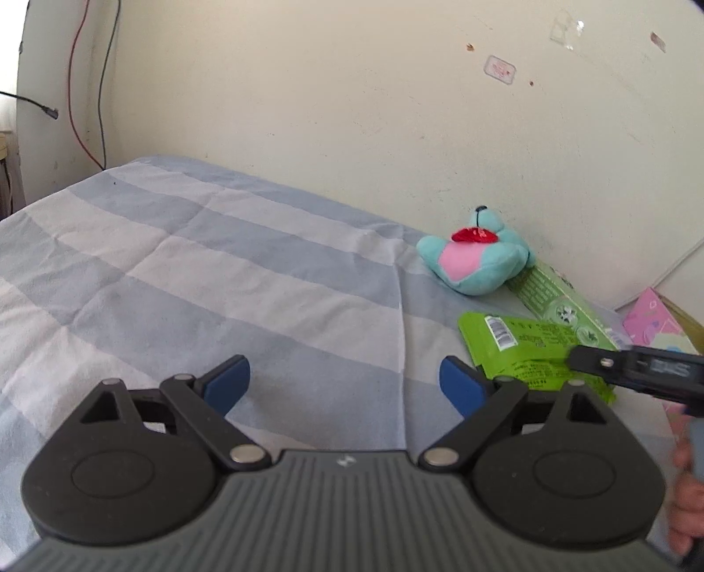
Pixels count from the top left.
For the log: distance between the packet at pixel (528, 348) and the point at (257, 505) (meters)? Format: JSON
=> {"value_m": 0.196}
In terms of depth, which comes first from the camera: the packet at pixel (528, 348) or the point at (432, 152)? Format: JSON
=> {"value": "packet at pixel (528, 348)"}
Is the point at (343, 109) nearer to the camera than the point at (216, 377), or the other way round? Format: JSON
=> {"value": "point at (216, 377)"}
